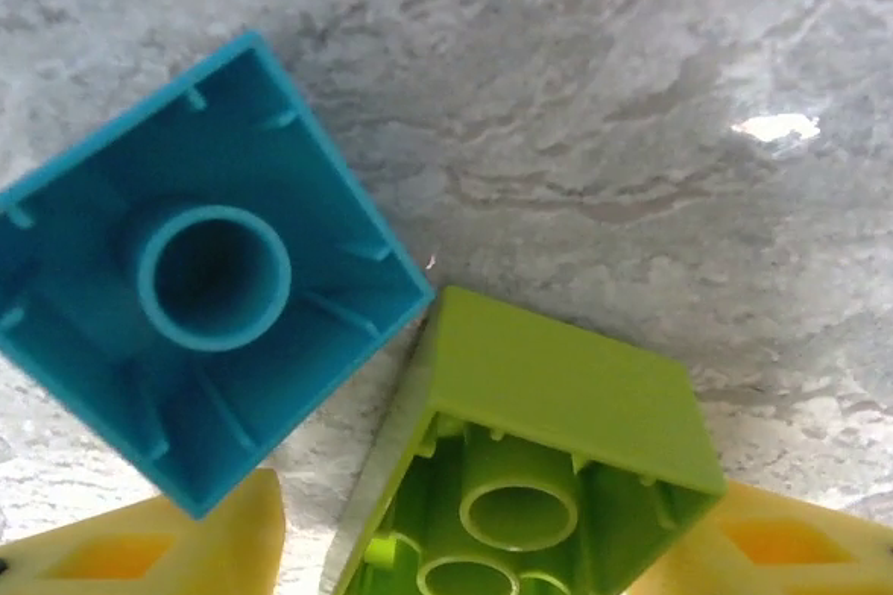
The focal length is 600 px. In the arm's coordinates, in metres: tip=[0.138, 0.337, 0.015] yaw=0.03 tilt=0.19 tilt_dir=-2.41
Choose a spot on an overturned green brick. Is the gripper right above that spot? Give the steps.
Overturned green brick: at (529, 434)
Spot straight below the gripper: (446, 490)
Gap right in the image ≈ 0.011 m
Gap up in the image ≈ 0.037 m
Image right, in the arm's axes = (cos(yaw), sin(yaw)) = (cos(0.03), sin(0.03)) = (1.000, 0.030)
Image up, in the arm's axes = (-sin(yaw), cos(yaw)) = (-0.030, 1.000)
Move = gap right × image right + gap up × image up = 0.011 × (1.000, 0.030) + 0.037 × (-0.030, 1.000) = (0.010, 0.037) m
Goal = tip + move = (0.138, 0.337) + (0.010, 0.037) = (0.148, 0.374) m
Distance to move = √(0.010² + 0.037²) = 0.038 m
Lined up (within 0.02 m)? 0.038 ≥ 0.02, so no
